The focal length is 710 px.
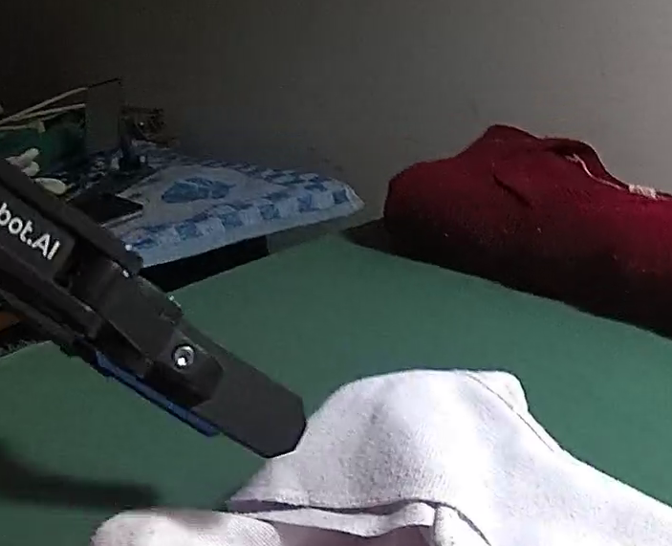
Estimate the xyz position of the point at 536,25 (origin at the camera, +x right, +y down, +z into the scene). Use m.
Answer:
(0.174, -0.238, 0.625)

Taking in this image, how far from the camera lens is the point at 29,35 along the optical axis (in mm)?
1402

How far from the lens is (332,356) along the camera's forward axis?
1.236 ft

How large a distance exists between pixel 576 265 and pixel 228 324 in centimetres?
21.3

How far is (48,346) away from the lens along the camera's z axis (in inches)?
15.85

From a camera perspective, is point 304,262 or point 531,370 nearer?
point 531,370

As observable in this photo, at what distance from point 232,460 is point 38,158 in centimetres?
67.4

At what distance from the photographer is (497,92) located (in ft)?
2.20

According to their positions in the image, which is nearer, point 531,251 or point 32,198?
point 32,198

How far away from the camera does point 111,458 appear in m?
0.30

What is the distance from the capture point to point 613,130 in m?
0.60

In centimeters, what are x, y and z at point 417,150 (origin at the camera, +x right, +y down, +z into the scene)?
(8.3, -13.2, 75.8)

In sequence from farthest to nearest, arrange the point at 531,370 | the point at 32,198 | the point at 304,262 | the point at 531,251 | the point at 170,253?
the point at 170,253, the point at 304,262, the point at 531,251, the point at 531,370, the point at 32,198

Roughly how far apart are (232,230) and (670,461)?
467 millimetres

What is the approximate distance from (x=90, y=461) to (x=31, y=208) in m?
0.19

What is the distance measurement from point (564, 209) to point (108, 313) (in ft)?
1.16

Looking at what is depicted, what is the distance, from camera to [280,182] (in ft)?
2.46

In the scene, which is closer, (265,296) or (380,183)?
(265,296)

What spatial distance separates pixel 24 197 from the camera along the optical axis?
0.14 meters

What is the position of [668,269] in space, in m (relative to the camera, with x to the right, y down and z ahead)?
(0.192, -0.007, 0.385)

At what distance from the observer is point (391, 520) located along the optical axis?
168mm

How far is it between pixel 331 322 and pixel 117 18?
0.93 m

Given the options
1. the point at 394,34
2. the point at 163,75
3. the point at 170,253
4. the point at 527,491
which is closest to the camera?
the point at 527,491
